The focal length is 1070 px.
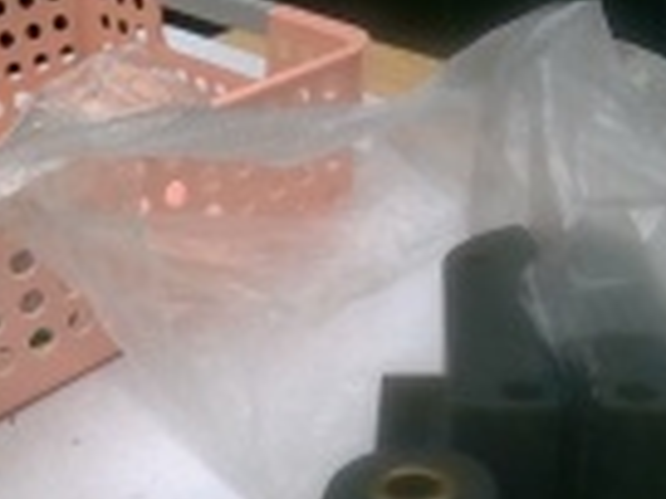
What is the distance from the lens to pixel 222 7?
0.477 m

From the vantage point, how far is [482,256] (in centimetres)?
11.3

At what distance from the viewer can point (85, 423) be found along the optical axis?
0.357m

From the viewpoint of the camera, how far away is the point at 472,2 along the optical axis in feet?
5.231

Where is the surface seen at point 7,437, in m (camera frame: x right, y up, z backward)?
(-0.104, -0.061, -0.355)

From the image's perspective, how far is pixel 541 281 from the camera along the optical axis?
0.104m

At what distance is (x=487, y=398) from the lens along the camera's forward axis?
0.081m

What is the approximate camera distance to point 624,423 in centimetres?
7.7

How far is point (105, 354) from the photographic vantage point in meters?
0.381

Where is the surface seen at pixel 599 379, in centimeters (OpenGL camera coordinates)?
(2.1, -1.0, -8.2)

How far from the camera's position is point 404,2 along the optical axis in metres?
1.555
